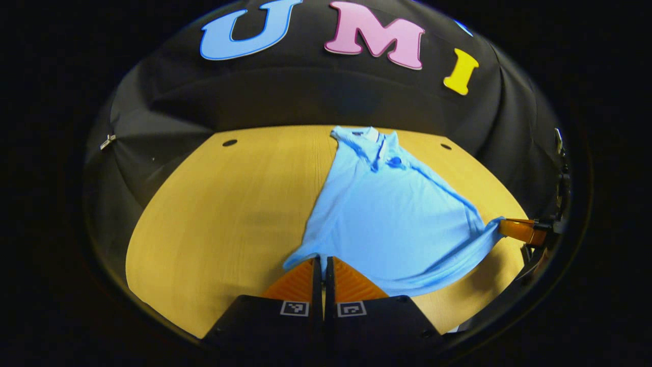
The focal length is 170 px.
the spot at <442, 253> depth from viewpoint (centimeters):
17
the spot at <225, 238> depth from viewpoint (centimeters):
18
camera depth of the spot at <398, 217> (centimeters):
23
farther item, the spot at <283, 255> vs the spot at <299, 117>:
spot at <299, 117>
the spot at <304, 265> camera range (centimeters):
12
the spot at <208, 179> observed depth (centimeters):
27
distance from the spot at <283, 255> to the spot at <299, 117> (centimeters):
46
